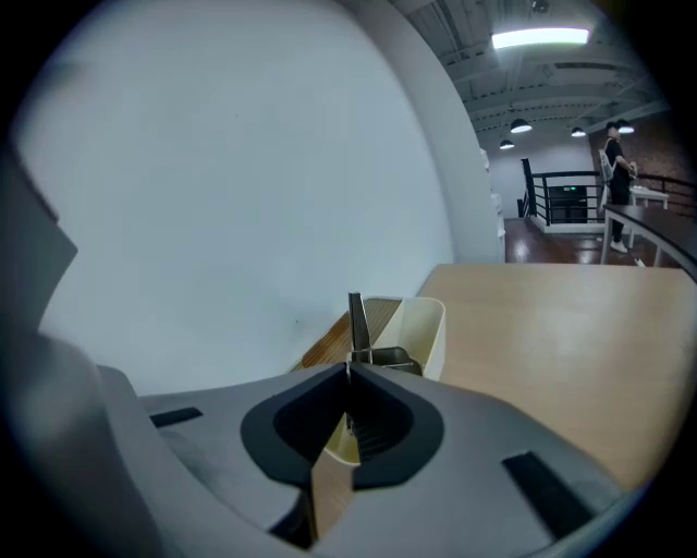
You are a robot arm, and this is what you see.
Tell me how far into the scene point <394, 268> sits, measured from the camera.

The range from the camera to point <394, 268> is 37.2 cm.

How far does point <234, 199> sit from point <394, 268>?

Measured in 3D, the distance from point <394, 268> to point <234, 199> is 32.8 cm.

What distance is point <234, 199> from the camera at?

Point <234, 199> appears at a camera distance of 15.0 cm.

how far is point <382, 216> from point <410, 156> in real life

The distance of point <410, 156> from point <382, 216> is about 31.5 cm.

